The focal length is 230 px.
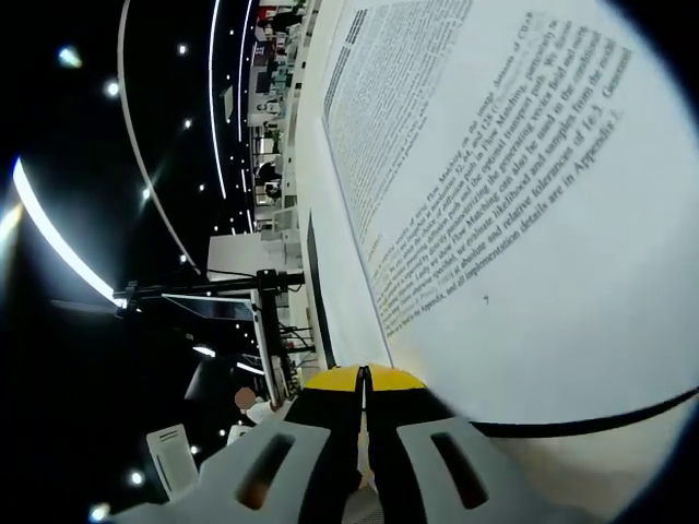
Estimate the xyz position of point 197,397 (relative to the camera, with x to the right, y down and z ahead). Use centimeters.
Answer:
(-114.8, 93.1, 113.4)

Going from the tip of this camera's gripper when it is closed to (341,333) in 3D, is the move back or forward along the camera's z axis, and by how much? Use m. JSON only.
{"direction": "forward", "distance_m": 0.100}

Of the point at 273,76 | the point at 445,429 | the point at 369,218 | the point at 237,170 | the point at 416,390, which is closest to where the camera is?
the point at 445,429

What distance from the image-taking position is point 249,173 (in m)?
5.040

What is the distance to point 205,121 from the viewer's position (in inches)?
133.31

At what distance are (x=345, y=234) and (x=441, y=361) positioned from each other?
0.120 metres

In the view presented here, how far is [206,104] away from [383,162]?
5.581 meters

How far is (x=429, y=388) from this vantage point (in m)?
0.080

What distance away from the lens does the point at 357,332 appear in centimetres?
16.8

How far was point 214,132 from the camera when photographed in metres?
3.778

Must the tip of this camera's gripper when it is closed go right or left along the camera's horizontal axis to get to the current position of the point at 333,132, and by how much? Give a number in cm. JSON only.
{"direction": "left", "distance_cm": 2.6}

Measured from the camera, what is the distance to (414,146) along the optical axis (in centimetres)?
7.2

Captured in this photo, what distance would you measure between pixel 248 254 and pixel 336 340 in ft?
14.990

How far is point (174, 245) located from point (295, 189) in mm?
2397

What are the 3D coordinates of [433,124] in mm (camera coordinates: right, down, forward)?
(23, -45, 60)

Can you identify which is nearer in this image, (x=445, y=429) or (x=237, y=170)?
(x=445, y=429)

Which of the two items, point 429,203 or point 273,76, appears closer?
point 429,203

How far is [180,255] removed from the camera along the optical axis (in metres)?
3.166

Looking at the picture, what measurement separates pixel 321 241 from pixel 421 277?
8.85 inches

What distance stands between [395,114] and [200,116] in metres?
5.398

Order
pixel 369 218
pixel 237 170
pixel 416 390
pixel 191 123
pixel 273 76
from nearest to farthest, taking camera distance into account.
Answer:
1. pixel 416 390
2. pixel 369 218
3. pixel 191 123
4. pixel 273 76
5. pixel 237 170

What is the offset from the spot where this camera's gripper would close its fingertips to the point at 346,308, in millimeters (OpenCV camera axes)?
(-14, -27, 66)

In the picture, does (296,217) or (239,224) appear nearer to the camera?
(296,217)

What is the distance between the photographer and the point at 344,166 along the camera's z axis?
0.154 m

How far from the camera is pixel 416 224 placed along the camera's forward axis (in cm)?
8.0

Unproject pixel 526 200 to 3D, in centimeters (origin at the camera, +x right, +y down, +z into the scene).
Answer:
(3.3, -1.3, 3.5)

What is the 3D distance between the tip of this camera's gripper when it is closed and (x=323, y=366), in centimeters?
33.8
